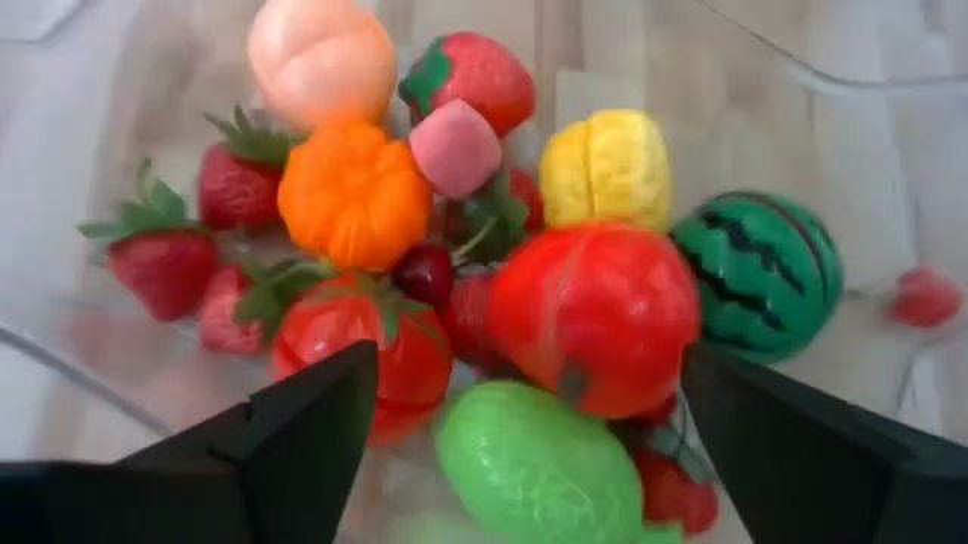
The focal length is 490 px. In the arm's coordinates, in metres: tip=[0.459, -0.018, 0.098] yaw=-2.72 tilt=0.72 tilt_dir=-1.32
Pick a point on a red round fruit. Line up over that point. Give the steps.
Red round fruit: at (596, 316)
Spot straight below the gripper: (505, 384)
Offset right in the picture: about 0.018 m
Offset up in the picture: about 0.014 m
Picture right, in the arm's axes = (cos(yaw), sin(yaw)) = (cos(-2.72), sin(-2.72)) = (-0.912, -0.409)
Picture up, in the arm's axes = (-sin(yaw), cos(yaw)) = (0.409, -0.912)
Move = offset right * picture right + offset up * picture up = 0.018 * (-0.912, -0.409) + 0.014 * (0.409, -0.912) = (-0.011, -0.020) m
New position = tip + move = (0.459, -0.018) + (-0.011, -0.020) = (0.448, -0.038) m
Distance to move = sqrt((-0.011)^2 + (-0.020)^2) = 0.023 m
Lined up before moving (within 0.02 m)? 0.023 >= 0.02, so no
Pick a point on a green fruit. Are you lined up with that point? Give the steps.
Green fruit: at (528, 463)
Spot straight below the gripper: (505, 384)
Offset right in the picture: about 0.004 m
Offset up in the picture: about -0.022 m
Picture right, in the arm's axes = (cos(yaw), sin(yaw)) = (cos(-2.72), sin(-2.72)) = (-0.912, -0.409)
Picture up, in the arm's axes = (-sin(yaw), cos(yaw)) = (0.409, -0.912)
Move = offset right * picture right + offset up * picture up = 0.004 * (-0.912, -0.409) + (-0.022) * (0.409, -0.912) = (-0.013, 0.018) m
New position = tip + move = (0.459, -0.018) + (-0.013, 0.018) = (0.446, 0.000) m
Distance to move = sqrt((-0.013)^2 + 0.018^2) = 0.022 m
Lined up (within 0.02 m)? 0.022 >= 0.02, so no
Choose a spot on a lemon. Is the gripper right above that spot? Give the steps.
Lemon: at (607, 171)
Spot straight below the gripper: (505, 384)
Offset right in the picture: about 0.033 m
Offset up in the picture: about 0.069 m
Picture right, in the arm's axes = (cos(yaw), sin(yaw)) = (cos(-2.72), sin(-2.72)) = (-0.912, -0.409)
Picture up, in the arm's axes = (-sin(yaw), cos(yaw)) = (0.409, -0.912)
Move = offset right * picture right + offset up * picture up = 0.033 * (-0.912, -0.409) + 0.069 * (0.409, -0.912) = (-0.002, -0.076) m
New position = tip + move = (0.459, -0.018) + (-0.002, -0.076) = (0.457, -0.094) m
Distance to move = sqrt((-0.002)^2 + (-0.076)^2) = 0.076 m
Lined up (within 0.02 m)? 0.076 >= 0.02, so no
